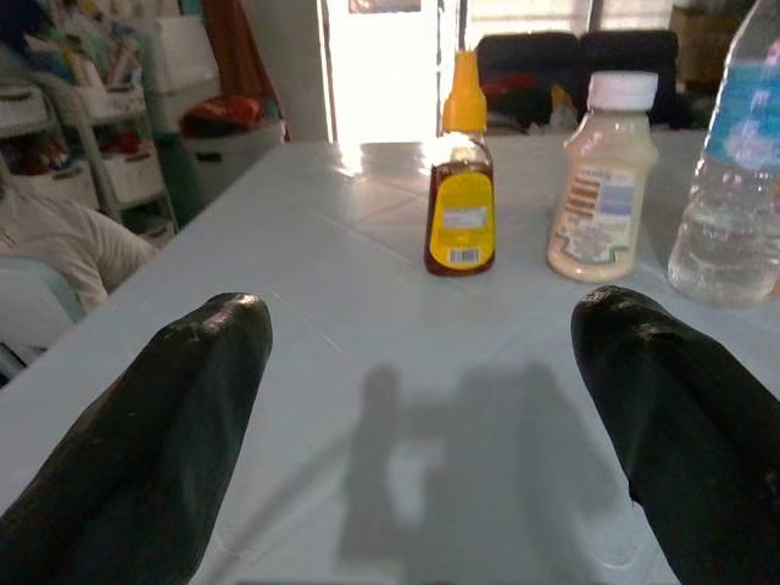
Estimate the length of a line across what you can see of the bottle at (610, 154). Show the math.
Actual span ≈ 14.2 cm
Edge pixels: (589, 282), (624, 72)
Span in the image = √((624 - 589)² + (282 - 72)²) = 213 px
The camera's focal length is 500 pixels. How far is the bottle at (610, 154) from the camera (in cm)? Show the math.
Depth = focal length · actual span / span in the image = 500 · 14.2 / 213 = 33.3 cm
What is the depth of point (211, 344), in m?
0.076
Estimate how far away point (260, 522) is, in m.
0.207
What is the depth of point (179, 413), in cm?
6.5
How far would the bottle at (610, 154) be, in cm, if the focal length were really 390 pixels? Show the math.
Depth = focal length · actual span / span in the image = 390 · 14.2 / 213 = 26.0 cm
